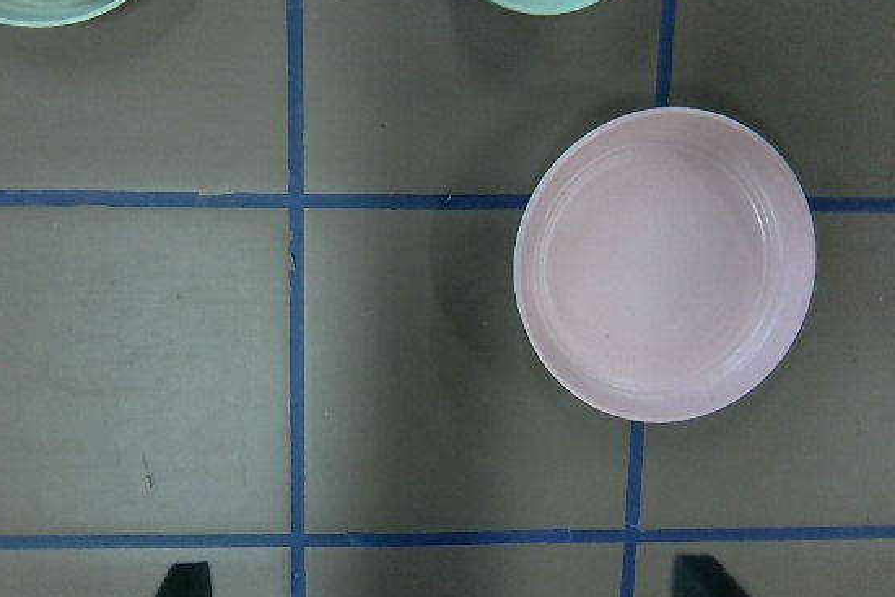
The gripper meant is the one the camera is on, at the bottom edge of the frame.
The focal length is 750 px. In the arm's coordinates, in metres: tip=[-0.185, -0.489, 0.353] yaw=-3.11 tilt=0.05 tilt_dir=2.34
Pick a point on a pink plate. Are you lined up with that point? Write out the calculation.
Pink plate: pixel (664, 246)
Spot straight below the gripper: (379, 314)
Offset right in the picture ≈ 0.194 m
Offset up in the picture ≈ 0.046 m
Picture right, in the arm's axes = (cos(yaw), sin(yaw)) = (cos(-3.11), sin(-3.11)) = (-1.000, -0.032)
Picture up, in the arm's axes = (-sin(yaw), cos(yaw)) = (0.032, -1.000)
Move = offset right × picture right + offset up × picture up = 0.194 × (-1.000, -0.032) + 0.046 × (0.032, -1.000) = (-0.193, -0.052) m
Goal = tip + move = (-0.185, -0.489) + (-0.193, -0.052) = (-0.378, -0.541) m
Distance to move = √((-0.193)² + (-0.052)²) = 0.200 m
Lined up (within 0.02 m)? 0.200 ≥ 0.02, so no
